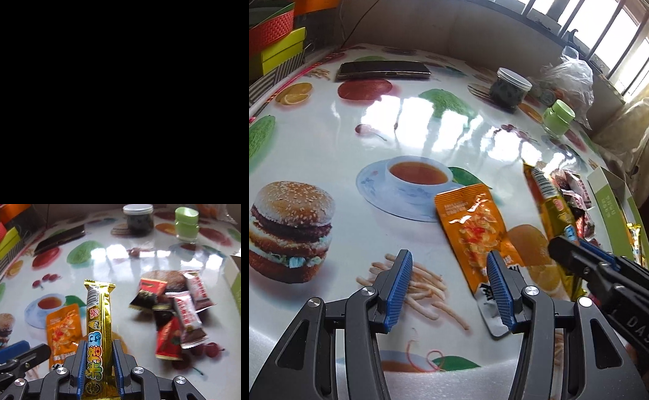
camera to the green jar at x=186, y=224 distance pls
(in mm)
224 millimeters

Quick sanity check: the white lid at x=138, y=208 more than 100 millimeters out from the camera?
yes

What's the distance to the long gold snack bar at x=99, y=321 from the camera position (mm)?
117 millimeters

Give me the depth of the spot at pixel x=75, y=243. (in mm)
314 millimeters

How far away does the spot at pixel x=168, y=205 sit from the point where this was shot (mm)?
362 millimeters

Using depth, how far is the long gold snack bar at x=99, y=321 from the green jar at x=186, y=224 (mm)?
254 millimeters

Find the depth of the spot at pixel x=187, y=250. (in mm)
234 millimeters

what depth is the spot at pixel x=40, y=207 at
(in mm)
447 millimeters

